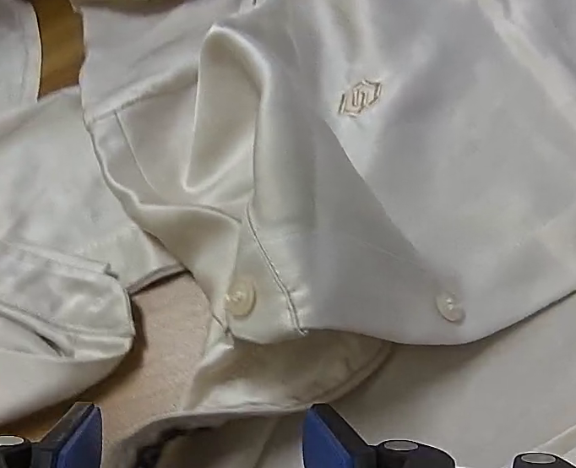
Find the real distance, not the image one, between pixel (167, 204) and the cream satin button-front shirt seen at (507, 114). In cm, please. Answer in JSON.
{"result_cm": 14.7}
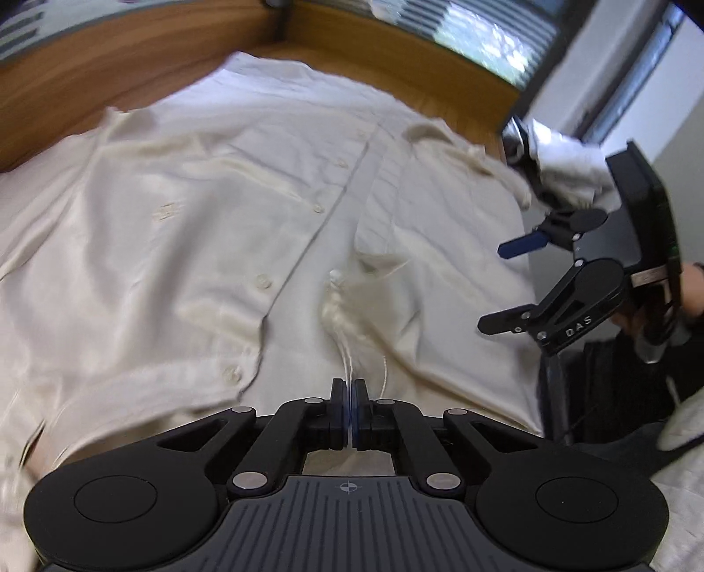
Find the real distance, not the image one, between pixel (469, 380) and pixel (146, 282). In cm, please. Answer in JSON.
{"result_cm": 23.7}
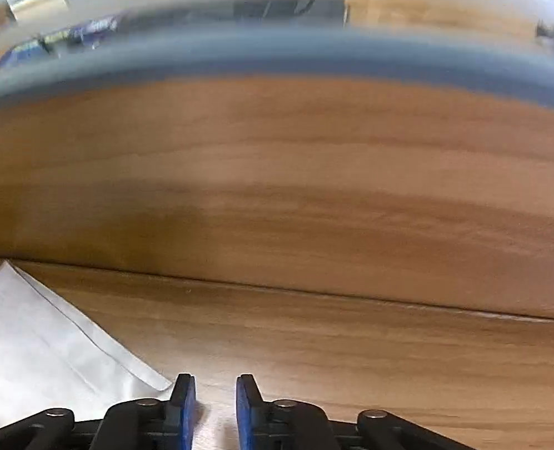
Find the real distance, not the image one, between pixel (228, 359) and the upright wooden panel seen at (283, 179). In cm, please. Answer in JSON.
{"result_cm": 10.7}
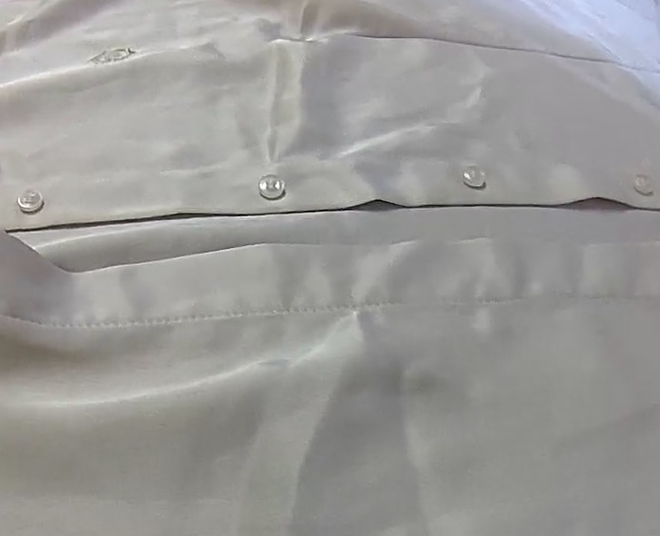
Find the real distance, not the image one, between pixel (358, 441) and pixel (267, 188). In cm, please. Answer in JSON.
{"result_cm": 12.3}
